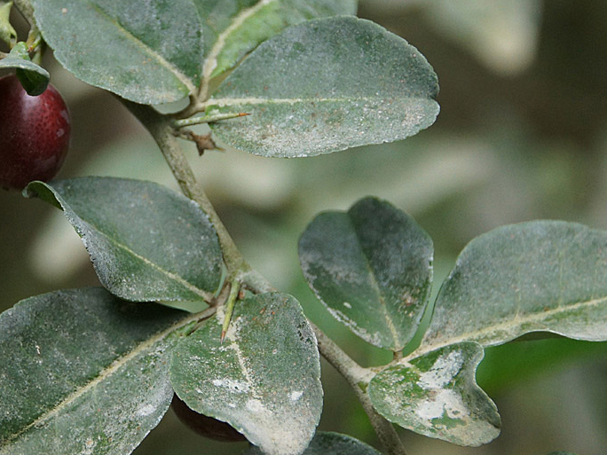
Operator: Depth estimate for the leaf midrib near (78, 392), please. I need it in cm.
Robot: 15.8 cm from the camera.
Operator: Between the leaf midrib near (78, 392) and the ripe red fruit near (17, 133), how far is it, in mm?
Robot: It's about 37 mm.
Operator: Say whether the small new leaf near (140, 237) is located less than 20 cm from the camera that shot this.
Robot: yes
